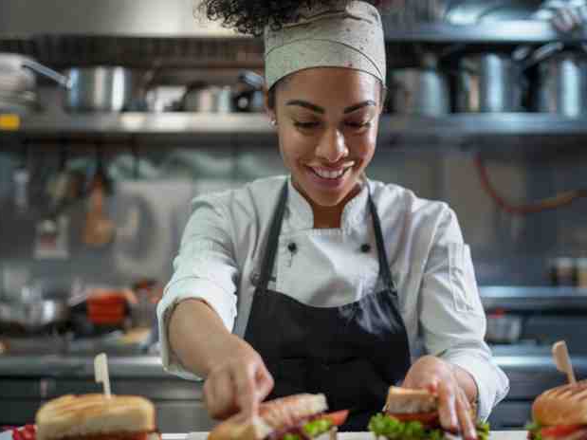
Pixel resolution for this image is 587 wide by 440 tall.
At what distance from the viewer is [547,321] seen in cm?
383

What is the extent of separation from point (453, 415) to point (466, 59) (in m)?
2.74

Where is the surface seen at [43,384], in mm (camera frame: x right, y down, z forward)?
(-1108, 730, 3101)

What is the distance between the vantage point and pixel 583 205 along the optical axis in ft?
13.2

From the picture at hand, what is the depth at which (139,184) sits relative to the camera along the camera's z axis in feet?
13.6

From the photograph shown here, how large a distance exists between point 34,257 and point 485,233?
268 cm

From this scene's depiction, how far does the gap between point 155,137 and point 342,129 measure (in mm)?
2668

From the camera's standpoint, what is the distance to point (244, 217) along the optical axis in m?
1.95

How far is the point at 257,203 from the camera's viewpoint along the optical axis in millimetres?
2003

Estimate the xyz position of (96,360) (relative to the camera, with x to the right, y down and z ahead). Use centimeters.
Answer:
(-36, 26, 127)

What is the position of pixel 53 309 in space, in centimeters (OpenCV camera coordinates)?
(-128, 48, 373)

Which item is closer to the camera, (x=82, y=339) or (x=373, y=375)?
(x=373, y=375)

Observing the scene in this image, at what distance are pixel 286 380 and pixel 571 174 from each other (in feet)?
9.42

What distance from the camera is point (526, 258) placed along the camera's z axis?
4.04 m

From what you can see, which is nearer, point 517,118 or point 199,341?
point 199,341

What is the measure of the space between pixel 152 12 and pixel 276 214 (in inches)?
80.0

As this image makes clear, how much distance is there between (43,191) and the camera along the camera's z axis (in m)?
4.14

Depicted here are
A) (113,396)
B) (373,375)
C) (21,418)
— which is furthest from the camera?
(21,418)

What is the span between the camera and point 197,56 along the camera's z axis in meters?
4.12

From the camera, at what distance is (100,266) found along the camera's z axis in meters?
4.12

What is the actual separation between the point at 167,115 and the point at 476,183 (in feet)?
6.05

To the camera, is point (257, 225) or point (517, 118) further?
point (517, 118)

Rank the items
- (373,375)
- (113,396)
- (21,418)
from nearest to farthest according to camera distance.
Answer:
(113,396) < (373,375) < (21,418)
